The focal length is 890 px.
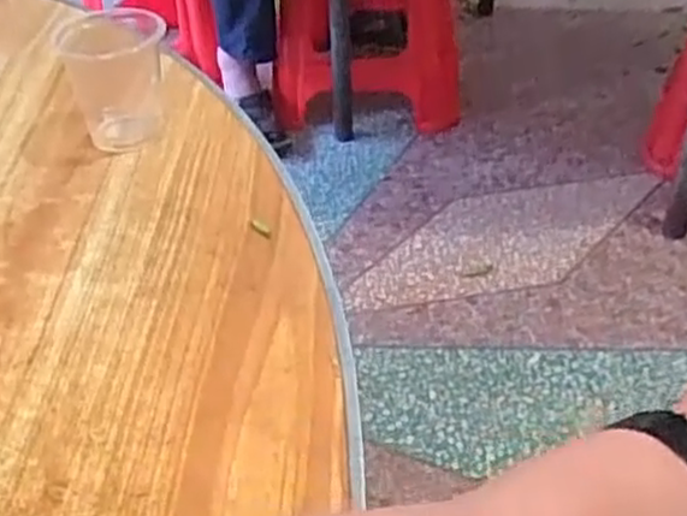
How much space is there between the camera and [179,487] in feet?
1.085

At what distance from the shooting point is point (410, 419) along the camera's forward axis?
1.268 meters

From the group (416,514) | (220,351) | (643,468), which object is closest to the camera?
(416,514)

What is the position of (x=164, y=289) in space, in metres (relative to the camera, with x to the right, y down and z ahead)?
(-0.085, 0.015, 0.417)

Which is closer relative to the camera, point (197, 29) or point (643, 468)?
point (643, 468)

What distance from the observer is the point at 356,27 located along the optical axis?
6.448 feet

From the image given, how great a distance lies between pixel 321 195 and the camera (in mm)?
1655

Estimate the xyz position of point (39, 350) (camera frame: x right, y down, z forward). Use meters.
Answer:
(-0.136, 0.042, 0.385)

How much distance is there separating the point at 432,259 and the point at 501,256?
0.362 ft

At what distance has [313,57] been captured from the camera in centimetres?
175.3

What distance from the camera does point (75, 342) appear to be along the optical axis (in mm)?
390

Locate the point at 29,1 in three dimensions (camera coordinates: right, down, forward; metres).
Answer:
(-0.242, -0.198, 0.656)

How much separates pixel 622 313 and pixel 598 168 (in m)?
0.386

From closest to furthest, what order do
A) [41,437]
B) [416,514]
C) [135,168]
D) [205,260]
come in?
[416,514]
[41,437]
[205,260]
[135,168]

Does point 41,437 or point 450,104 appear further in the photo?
point 450,104

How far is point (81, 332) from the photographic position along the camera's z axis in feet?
1.295

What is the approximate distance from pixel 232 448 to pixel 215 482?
0.017 m

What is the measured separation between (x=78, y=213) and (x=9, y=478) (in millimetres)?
171

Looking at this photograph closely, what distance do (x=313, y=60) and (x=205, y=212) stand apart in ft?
4.420

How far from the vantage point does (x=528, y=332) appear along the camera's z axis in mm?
1383

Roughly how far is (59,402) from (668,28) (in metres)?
1.941

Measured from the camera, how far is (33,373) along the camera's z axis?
1.230 ft
